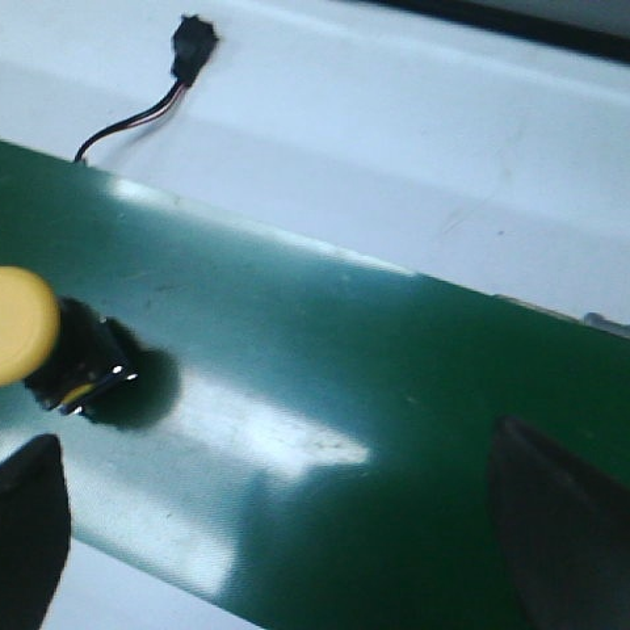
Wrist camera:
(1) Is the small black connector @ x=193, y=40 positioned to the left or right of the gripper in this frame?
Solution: Left
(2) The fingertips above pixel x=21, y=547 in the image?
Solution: Yes
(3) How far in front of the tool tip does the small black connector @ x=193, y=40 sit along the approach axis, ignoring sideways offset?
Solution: 302 mm
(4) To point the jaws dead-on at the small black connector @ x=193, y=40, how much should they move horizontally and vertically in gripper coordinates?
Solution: 49 mm to the left, then 80 mm up
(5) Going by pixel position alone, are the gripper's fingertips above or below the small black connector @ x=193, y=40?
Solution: Below
